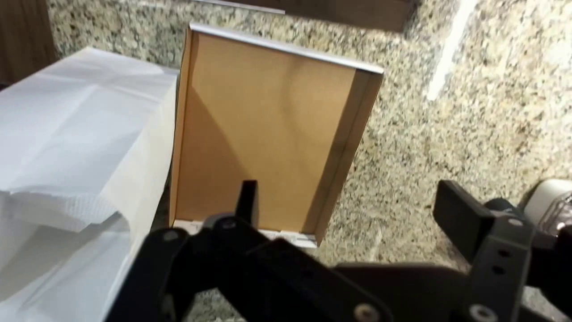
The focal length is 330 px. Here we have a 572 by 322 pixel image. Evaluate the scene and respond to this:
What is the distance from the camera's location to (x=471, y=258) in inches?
5.24

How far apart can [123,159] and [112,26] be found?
0.302 metres

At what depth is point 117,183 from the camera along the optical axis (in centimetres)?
31.4

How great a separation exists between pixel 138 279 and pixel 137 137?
30.1cm

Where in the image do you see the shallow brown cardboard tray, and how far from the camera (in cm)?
[272,133], 61.7 cm

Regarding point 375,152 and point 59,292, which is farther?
point 375,152

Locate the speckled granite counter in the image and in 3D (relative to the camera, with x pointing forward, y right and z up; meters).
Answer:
(447, 147), at (0.680, 0.330, 0.029)

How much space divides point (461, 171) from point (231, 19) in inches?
22.13

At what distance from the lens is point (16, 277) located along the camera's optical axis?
39.9 centimetres

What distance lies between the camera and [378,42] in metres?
0.561

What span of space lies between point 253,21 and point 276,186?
31.6cm

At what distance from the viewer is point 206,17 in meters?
0.517

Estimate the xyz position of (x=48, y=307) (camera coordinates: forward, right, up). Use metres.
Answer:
(0.380, -0.278, -0.168)

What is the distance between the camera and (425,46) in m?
0.573

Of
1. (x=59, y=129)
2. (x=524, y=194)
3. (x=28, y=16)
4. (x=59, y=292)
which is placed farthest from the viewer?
(x=524, y=194)

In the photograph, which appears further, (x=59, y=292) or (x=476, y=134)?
(x=476, y=134)

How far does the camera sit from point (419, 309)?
0.081 metres

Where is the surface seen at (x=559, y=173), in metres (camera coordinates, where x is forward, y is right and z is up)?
(0.743, 0.615, -0.028)

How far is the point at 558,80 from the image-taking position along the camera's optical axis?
24.88 inches
